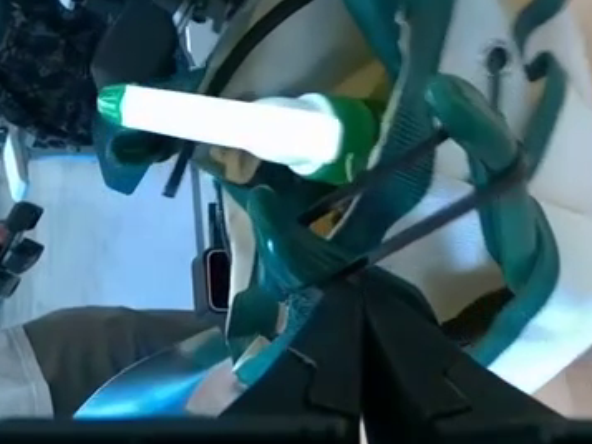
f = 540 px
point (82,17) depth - 64 in
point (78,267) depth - 142 in
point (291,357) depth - 3 in
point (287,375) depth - 3 in
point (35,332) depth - 28 in
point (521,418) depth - 2 in
